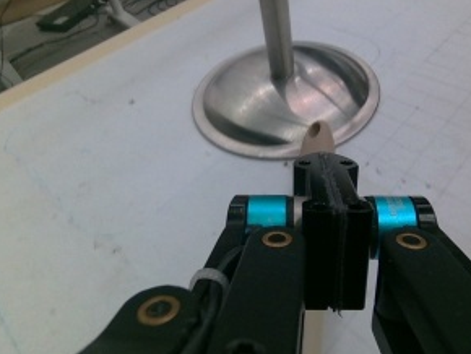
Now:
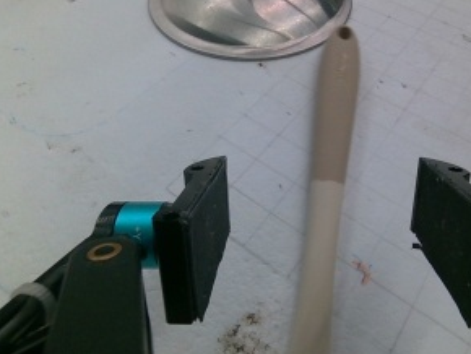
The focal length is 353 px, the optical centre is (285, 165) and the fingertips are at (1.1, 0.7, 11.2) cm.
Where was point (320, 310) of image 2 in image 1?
out of view
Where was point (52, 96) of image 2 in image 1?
[104, 196]
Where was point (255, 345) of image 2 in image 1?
out of view
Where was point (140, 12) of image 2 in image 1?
[185, 113]
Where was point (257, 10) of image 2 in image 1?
[290, 106]
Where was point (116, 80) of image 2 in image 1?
[157, 181]
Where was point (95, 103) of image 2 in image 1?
[137, 203]
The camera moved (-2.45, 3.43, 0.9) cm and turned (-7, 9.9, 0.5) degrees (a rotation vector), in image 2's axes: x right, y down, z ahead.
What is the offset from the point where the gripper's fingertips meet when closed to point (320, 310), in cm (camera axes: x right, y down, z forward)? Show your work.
In image 1: out of view, so can't triangulate
Depth: about 13.9 cm
Right of the camera = (x - centre x) * depth / focal length = (320 - 285) * 13.9 / 353 = 1.4 cm
Down from the camera = (y - centre y) * depth / focal length = (310 - 165) * 13.9 / 353 = 5.7 cm
Offset = (right, down, depth) - fingertips = (1.4, 5.7, 13.9) - (1.1, 0.7, 11.2) = (0.3, 5.0, 2.7) cm
Between the fingers? no
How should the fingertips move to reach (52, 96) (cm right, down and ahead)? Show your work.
In image 1: (104, 196)
Lens distortion: small
Without the rotation = (104, 196) rotated by (7, -9.9, -0.5) degrees = (20, 156)
Disparity in y = 156 - 96 = 60 px
Pixels from centre = 156 - 165 = -9 px
Depth = (focal length * move down - pixels from centre * move ahead) / disparity = (353 * 3.43 - (-9) * 0.9) / 60 = (1210.79 - (-8.1)) / 60 = 1218.89 / 60 = 20.3 cm
Right of the camera: about -13.6 cm
Down from the camera: about -4.0 cm
Offset = (right, down, depth) - fingertips = (-13.6, -4.0, 20.3) - (1.1, 0.7, 11.2) = (-14.7, -4.7, 9.1) cm
Between the fingers? no
